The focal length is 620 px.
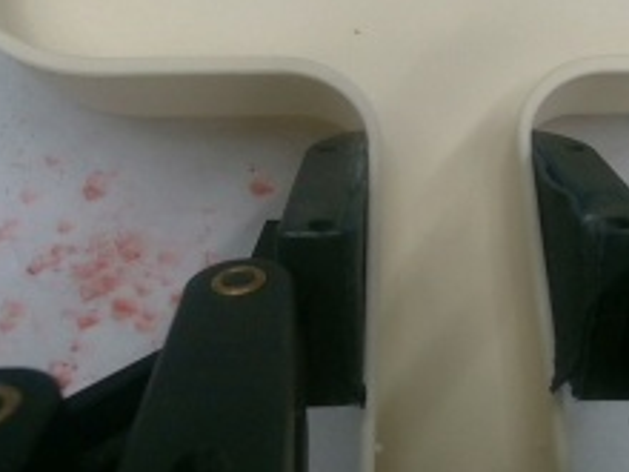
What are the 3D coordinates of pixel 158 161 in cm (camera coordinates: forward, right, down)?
(12.9, -3.0, -1.5)

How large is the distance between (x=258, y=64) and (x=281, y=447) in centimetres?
6.0

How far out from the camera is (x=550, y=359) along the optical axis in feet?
0.260

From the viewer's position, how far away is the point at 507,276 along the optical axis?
3.71 inches

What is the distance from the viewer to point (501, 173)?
0.329 ft

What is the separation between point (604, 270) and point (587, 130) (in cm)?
5.8

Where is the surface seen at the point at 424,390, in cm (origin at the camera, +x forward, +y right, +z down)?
(9.2, 1.7, 2.3)

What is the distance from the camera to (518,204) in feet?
0.298

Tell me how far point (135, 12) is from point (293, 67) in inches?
1.78

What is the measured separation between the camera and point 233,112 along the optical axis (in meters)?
0.107

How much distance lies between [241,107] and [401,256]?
0.036 metres

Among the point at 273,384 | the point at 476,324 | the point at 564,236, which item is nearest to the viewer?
the point at 273,384

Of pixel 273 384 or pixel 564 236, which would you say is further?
pixel 564 236

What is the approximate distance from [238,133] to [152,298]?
0.036 m

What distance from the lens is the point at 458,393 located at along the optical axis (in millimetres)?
91

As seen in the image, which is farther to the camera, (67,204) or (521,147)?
(67,204)

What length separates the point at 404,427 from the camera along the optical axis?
3.59 inches

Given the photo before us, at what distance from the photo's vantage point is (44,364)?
121 millimetres

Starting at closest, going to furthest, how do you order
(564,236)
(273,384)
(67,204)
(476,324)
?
(273,384)
(564,236)
(476,324)
(67,204)

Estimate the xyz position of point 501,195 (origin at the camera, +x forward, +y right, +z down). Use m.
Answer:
(0.099, 0.031, -0.007)

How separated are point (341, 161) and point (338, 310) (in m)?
0.024

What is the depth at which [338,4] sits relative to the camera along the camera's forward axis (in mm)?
117

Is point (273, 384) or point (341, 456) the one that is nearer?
point (273, 384)
